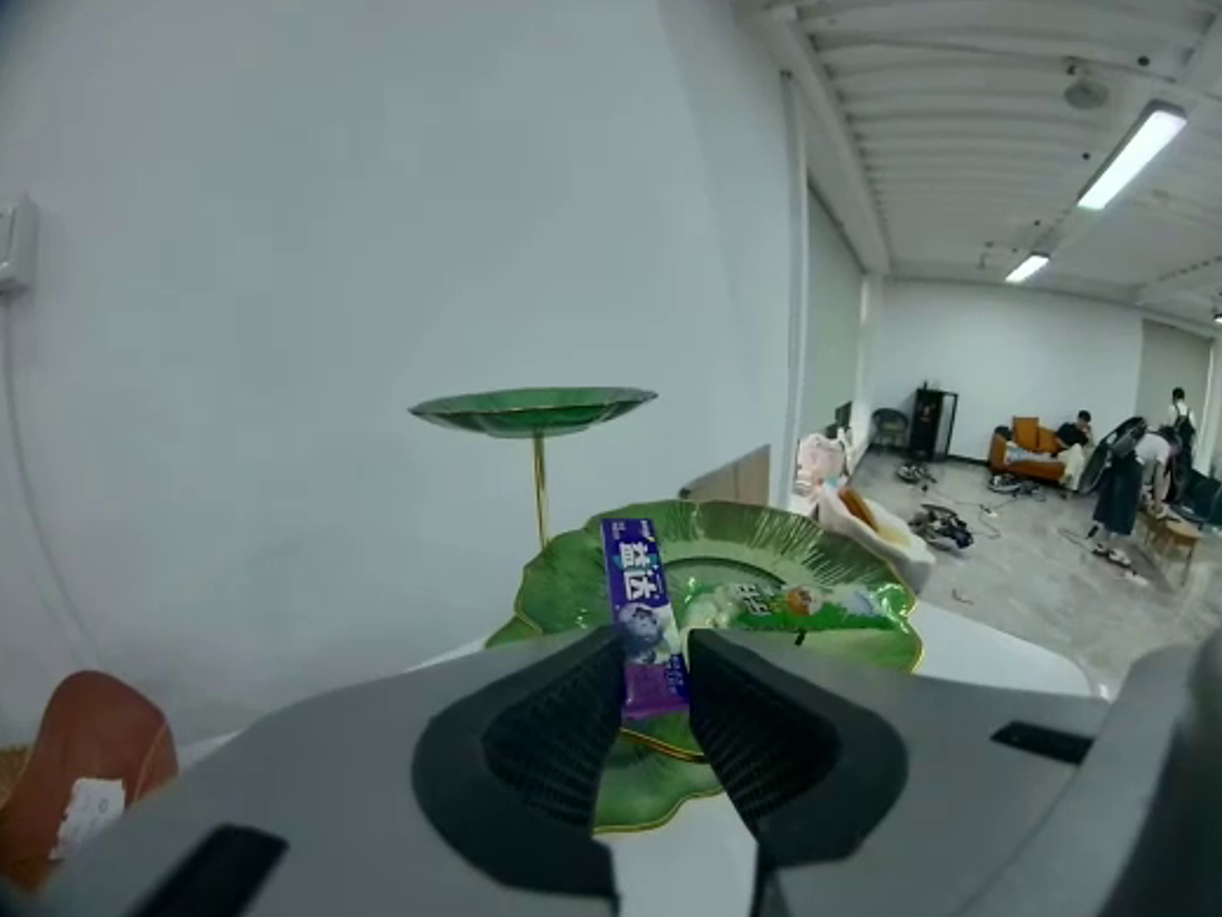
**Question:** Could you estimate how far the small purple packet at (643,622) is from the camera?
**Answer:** 11.8 cm

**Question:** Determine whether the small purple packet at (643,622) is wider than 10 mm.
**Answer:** Yes

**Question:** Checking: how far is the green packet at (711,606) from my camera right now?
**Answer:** 16.5 cm

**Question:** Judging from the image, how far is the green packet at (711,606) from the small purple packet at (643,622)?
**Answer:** 5.9 cm

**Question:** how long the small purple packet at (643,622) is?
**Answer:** 7.3 cm

